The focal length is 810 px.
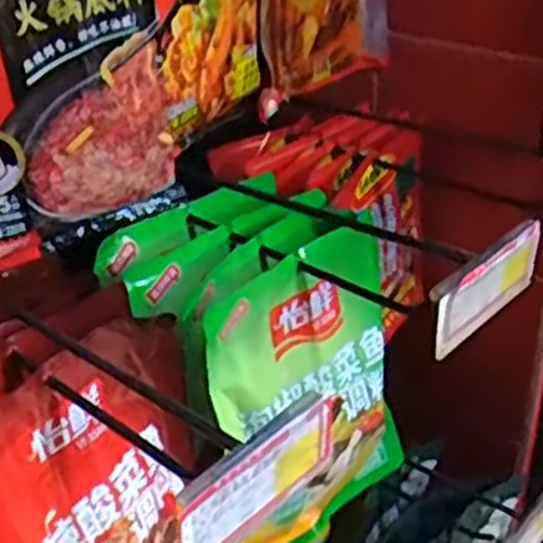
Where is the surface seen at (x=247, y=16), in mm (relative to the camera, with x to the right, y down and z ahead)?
(-17, -183, 580)

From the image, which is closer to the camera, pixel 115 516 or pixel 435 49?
pixel 115 516

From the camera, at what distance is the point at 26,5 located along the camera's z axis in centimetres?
40.0

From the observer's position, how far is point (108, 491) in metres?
0.495

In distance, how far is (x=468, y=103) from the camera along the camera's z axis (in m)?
0.855

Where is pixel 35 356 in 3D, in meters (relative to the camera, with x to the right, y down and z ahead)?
(-0.139, 0.050, 0.472)

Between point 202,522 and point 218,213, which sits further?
point 218,213

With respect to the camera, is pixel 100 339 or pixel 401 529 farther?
pixel 401 529

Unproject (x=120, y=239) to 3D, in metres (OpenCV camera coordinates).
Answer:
(-0.109, -0.023, 0.578)

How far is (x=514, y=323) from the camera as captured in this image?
798mm

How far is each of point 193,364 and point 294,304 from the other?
87 mm

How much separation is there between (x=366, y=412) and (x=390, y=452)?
94 millimetres

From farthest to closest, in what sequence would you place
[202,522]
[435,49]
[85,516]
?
[435,49] > [85,516] > [202,522]

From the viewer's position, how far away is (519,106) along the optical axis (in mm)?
794

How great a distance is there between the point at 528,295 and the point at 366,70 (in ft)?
0.845

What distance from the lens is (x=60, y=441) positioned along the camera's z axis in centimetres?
46.4

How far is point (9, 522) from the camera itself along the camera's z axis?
1.449 ft

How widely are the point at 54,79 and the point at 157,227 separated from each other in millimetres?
207

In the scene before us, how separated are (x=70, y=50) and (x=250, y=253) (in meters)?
0.205

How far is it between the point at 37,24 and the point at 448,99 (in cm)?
56.0

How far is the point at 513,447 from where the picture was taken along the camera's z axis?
86.8cm

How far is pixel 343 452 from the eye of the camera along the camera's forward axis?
2.088 feet

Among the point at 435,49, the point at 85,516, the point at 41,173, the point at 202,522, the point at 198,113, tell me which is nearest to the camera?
the point at 202,522
